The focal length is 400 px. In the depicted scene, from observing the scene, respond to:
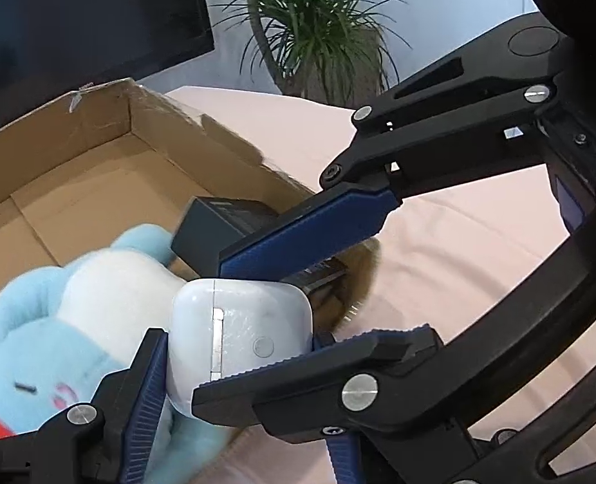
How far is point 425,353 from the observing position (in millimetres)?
65

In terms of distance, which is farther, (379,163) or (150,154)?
(150,154)

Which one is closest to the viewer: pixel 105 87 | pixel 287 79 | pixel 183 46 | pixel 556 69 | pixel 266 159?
pixel 556 69

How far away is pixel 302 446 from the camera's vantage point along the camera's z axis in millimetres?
245

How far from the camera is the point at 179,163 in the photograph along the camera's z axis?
0.410 metres

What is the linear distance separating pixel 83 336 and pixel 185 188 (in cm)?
23.7

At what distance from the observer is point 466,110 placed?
0.092 m

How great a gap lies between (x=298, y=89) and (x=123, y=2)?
30.50 inches

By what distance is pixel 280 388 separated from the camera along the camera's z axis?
0.075m

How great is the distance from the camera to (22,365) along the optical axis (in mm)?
160

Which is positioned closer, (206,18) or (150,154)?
(150,154)

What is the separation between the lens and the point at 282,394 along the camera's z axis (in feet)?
0.248

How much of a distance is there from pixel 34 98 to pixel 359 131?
45.98 inches

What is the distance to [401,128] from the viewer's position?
10.4 cm

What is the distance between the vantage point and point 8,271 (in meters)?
0.284

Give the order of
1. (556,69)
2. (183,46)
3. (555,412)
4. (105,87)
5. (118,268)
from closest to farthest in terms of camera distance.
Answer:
(555,412), (556,69), (118,268), (105,87), (183,46)

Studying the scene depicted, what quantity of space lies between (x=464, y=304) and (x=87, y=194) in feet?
1.238

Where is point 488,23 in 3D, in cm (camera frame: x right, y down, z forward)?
(86.7, -92.5, 140.0)

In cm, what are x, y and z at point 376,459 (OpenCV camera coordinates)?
(1.6, 3.9, 6.4)

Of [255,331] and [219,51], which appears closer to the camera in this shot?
[255,331]

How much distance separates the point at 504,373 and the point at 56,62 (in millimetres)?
1258

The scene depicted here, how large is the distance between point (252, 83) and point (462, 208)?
4.673ft

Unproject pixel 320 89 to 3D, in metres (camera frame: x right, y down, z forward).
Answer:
(0.105, -0.604, 1.509)
